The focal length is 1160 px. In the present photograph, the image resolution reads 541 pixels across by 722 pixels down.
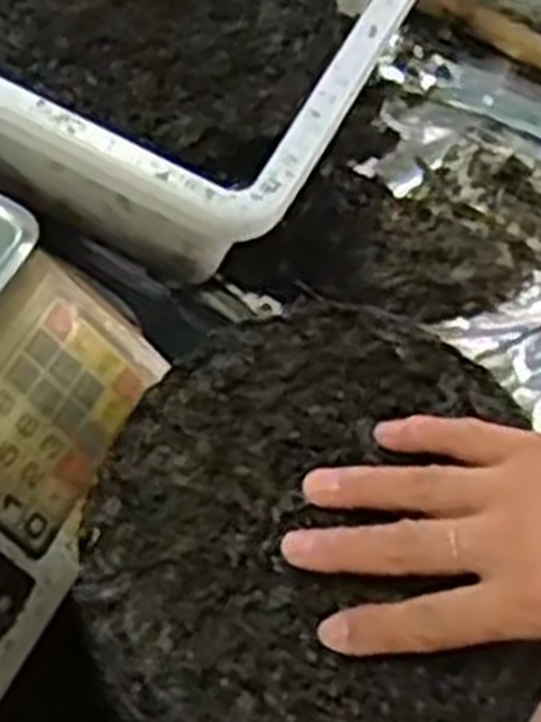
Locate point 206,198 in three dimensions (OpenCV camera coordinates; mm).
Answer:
(-30, -75, 533)

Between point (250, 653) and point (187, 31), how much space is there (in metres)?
0.338

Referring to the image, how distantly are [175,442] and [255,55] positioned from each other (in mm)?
240

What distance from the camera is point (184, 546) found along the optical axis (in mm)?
494

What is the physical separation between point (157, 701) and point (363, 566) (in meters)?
0.097

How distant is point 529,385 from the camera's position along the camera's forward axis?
653 millimetres

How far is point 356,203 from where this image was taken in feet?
2.243

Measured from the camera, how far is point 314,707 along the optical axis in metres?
0.465

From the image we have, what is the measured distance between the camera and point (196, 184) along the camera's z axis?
1.747 ft

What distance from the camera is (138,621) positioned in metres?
0.484

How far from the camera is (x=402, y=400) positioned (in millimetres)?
503

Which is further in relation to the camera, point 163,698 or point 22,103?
point 22,103

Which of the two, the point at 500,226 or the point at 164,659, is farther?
the point at 500,226

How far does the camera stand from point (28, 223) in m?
0.548

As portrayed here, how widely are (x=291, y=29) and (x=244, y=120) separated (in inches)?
2.61

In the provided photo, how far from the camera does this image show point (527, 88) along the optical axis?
2.494ft

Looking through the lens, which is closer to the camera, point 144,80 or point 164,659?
point 164,659

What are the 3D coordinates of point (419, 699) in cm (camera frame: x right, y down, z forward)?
(5.5, 12.6, 46.3)

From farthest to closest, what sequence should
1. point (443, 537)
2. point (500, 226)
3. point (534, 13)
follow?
point (534, 13) > point (500, 226) > point (443, 537)

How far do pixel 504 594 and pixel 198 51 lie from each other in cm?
34.4

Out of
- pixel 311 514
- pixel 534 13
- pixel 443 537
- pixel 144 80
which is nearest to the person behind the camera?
pixel 443 537

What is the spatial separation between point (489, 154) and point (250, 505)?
332 millimetres

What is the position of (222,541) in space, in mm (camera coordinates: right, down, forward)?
(-20, 74, 494)
